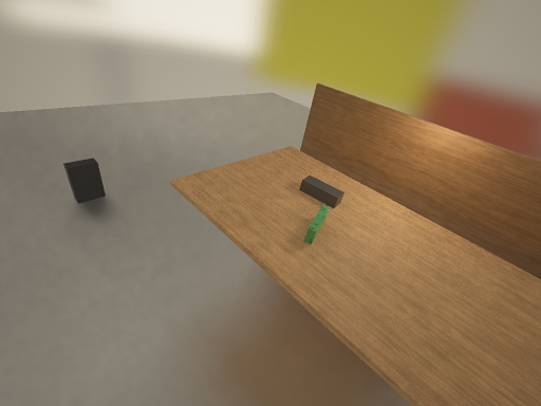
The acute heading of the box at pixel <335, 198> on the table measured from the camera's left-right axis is 38 degrees.
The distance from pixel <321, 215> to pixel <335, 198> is 0.208 m.
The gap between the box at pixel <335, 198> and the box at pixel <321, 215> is 0.120 m.
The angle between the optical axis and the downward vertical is 55 degrees.
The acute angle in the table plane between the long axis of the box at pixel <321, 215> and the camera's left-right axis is 63 degrees.
